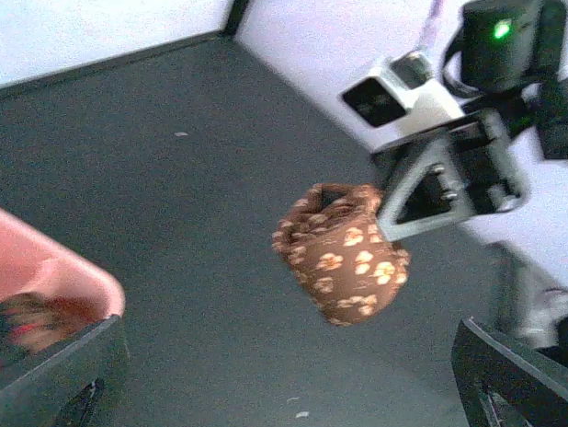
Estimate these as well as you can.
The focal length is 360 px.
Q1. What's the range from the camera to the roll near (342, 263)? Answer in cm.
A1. The depth is 19.2 centimeters.

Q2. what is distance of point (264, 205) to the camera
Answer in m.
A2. 0.495 meters or so.

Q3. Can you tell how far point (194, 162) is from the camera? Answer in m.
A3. Point (194, 162) sits about 0.484 meters away.

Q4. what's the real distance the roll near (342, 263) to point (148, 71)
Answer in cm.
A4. approx 49.7 centimeters

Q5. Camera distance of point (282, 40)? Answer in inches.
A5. Roughly 29.6 inches from the viewpoint.

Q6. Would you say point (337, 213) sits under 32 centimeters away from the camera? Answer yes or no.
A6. yes

